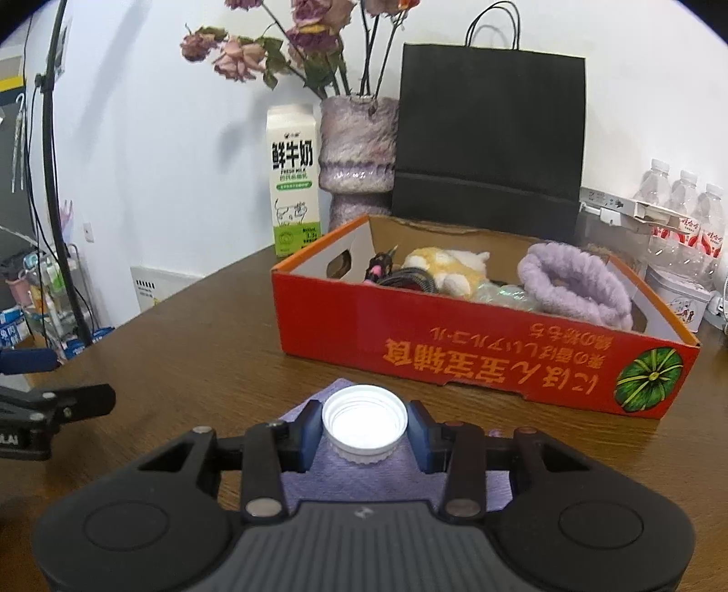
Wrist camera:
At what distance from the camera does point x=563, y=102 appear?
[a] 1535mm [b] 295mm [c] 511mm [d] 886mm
b

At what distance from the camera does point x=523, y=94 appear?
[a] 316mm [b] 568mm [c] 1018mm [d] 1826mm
a

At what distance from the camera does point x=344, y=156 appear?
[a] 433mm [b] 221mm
a

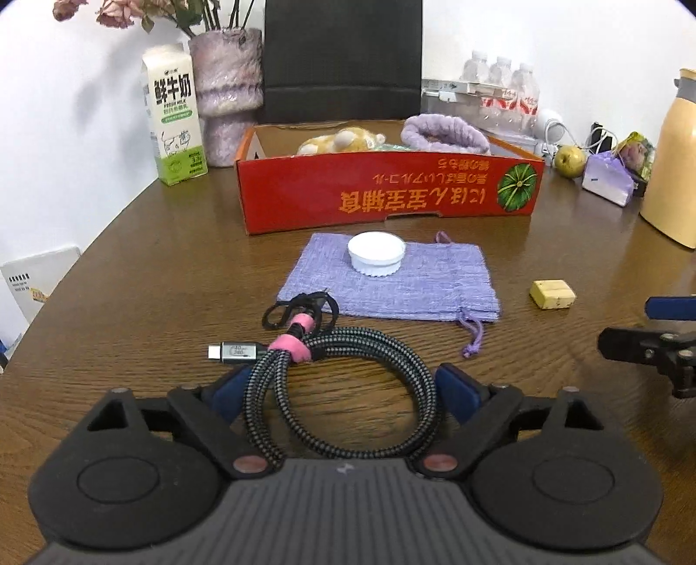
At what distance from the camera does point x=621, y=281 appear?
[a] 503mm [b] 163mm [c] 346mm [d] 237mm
d

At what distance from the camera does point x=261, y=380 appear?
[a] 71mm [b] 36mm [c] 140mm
c

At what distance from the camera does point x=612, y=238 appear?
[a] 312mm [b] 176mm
a

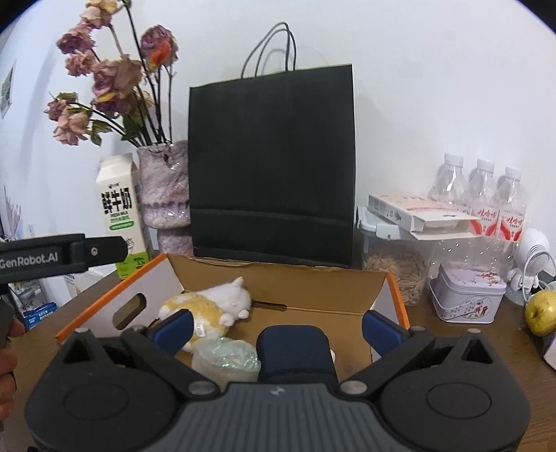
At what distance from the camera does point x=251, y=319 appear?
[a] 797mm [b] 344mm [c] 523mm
b

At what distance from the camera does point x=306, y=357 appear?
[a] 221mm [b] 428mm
a

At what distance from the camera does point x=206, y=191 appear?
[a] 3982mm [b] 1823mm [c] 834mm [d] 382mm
d

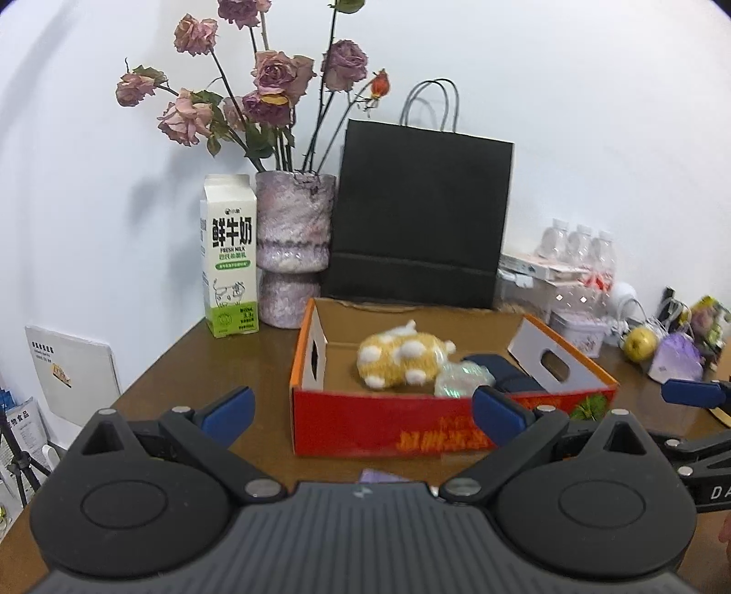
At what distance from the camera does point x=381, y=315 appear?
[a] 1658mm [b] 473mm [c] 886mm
b

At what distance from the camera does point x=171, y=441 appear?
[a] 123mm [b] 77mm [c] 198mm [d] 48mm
b

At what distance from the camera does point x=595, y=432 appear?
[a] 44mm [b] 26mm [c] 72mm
c

